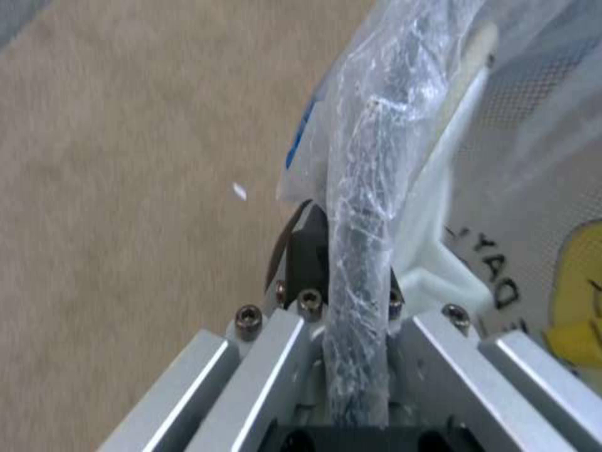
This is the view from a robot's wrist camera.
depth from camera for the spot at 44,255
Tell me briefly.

From the viewpoint of this photo, the spot at 44,255 is 39.5 cm away.

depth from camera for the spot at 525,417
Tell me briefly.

From the viewpoint of this photo, the spot at 525,417 is 6.3 cm away.

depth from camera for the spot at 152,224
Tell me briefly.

From the viewpoint of this photo, the spot at 152,224 is 44.2 cm away.

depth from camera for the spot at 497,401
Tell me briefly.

From the viewpoint of this photo, the spot at 497,401 is 6.7 cm away.

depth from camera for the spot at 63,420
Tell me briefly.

From the viewpoint of this photo, the spot at 63,420 is 33.3 cm away.

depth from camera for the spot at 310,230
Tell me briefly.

From the viewpoint of this photo, the spot at 310,230 is 12.8 cm away.

